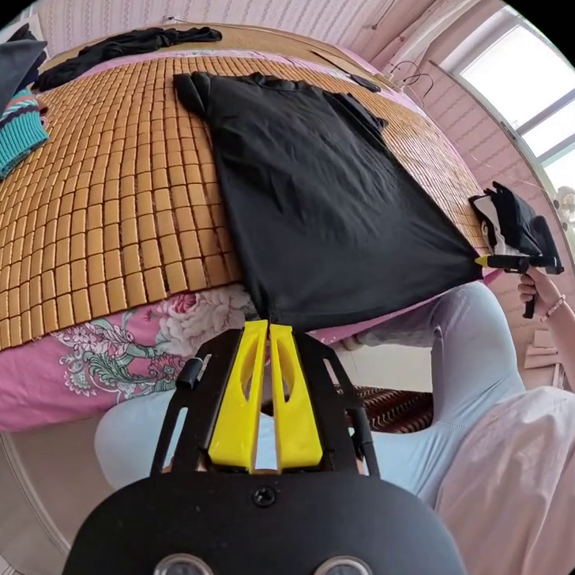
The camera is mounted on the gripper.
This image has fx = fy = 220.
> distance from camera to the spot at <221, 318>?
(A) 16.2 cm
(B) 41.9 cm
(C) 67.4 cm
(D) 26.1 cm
(D) 26.1 cm
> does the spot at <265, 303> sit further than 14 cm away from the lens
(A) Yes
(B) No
(A) Yes
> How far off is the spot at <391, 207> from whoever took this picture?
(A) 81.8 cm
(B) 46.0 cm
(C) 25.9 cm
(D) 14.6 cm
(B) 46.0 cm
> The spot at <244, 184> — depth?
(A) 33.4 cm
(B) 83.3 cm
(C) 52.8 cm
(A) 33.4 cm
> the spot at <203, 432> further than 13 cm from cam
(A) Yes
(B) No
(B) No
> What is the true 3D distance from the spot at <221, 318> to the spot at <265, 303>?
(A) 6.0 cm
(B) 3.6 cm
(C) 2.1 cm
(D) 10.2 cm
(A) 6.0 cm
